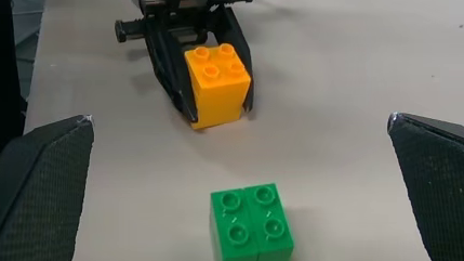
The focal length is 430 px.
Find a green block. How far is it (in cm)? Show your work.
Position in the image: (252, 234)
Opposite edges: (215, 241), (290, 230)
Size in pixels = sqrt((290 - 215)**2 + (241 - 230)**2) = 76 px
Physical size ~ 3.2 cm
Distance = focal length * physical size / size in pixels = 430 * 3.2 / 76 = 18.1 cm
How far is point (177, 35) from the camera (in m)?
0.28
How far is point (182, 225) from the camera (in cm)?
21.7
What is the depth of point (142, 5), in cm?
27.1
